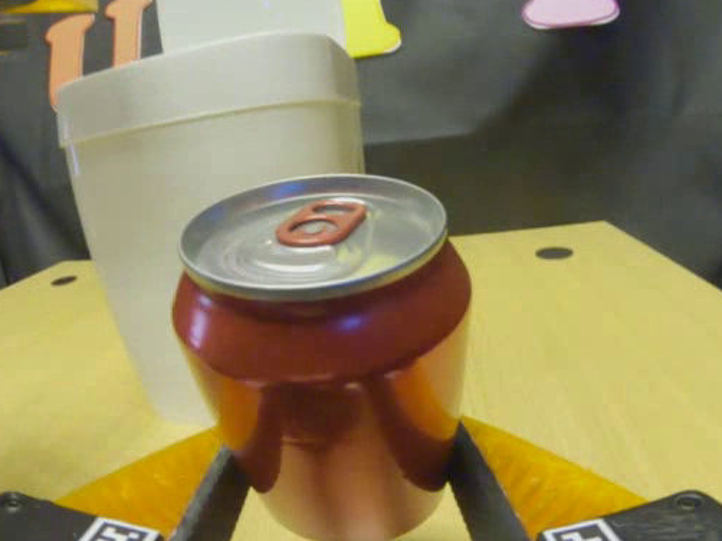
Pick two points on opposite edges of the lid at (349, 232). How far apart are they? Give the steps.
Actual size ≈ 5.3 cm
Endpoints: (182, 258), (447, 217)
Size in the image = √((447 − 182)² + (258 − 217)²) = 268 px
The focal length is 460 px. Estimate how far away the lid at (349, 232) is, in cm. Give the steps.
Distance = focal length × actual size / size in the image = 460 × 5.3 / 268 = 9.1 cm
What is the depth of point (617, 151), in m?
0.663
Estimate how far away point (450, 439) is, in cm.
11.0
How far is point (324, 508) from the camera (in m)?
0.099
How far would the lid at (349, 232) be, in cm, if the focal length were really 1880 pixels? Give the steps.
Distance = focal length × actual size / size in the image = 1880 × 5.3 / 268 = 37.2 cm
